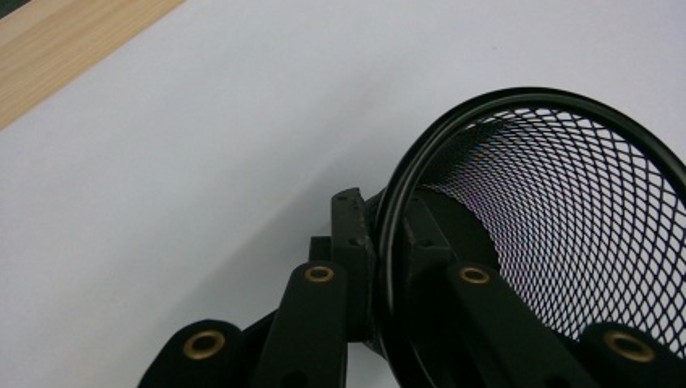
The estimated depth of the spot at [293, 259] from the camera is 195 millimeters.
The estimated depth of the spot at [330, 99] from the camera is 224 millimeters.
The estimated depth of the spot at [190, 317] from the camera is 185 millimeters.
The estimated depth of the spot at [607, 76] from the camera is 232 millimeters.
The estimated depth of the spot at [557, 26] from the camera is 243 millimeters.
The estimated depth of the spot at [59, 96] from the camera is 221 millimeters.
